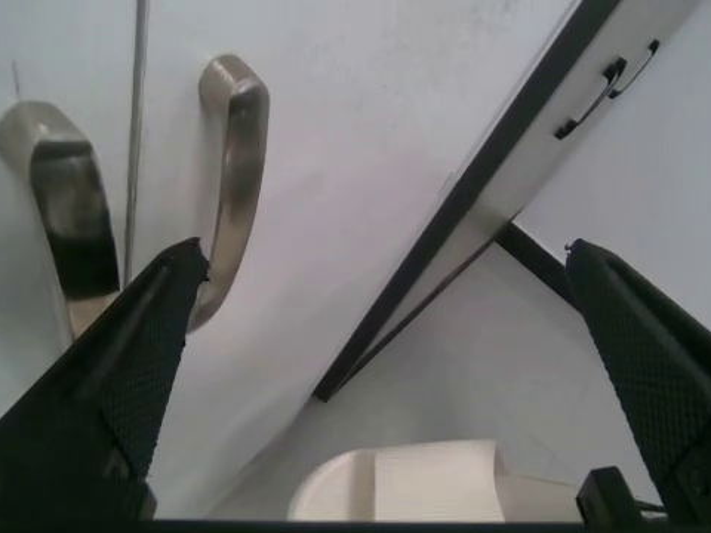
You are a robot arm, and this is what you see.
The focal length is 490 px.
Is the spot at pixel [692, 123] or is the spot at pixel [501, 339] the farther one from the camera?
spot at pixel [501, 339]
In the actual world, the spot at pixel [704, 136] is how far from the spot at pixel [661, 215]? Give it in millimetres.
153
camera to the spot at pixel [535, 280] distance pls
Give it in millimetres.
1141
